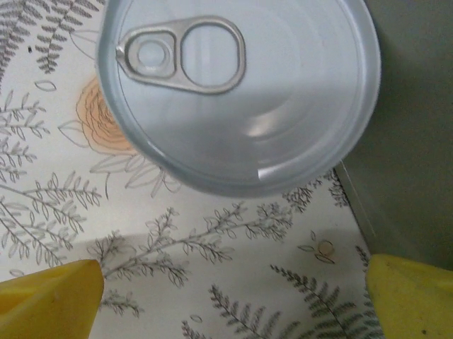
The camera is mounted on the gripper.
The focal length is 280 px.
(1) Closer to the jaws, the floral-patterned cloth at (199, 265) or is it the can?
Solution: floral-patterned cloth
